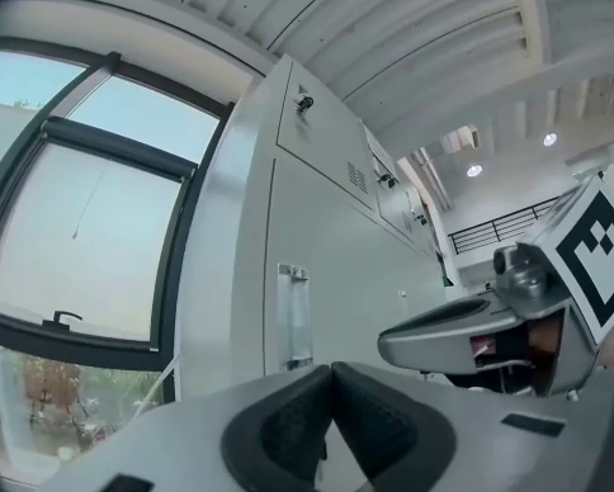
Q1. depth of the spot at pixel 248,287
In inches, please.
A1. Somewhere near 6.5 inches.

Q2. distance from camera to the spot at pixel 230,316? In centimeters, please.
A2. Close to 14.7 centimeters.

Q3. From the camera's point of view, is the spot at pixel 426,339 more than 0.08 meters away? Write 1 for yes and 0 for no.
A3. 1

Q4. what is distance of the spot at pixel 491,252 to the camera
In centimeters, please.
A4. About 424.5 centimeters.

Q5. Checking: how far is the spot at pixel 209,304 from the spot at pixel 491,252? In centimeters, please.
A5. It's about 692.8 centimeters.

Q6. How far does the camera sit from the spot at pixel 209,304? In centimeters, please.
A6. 20.0 centimeters or so.

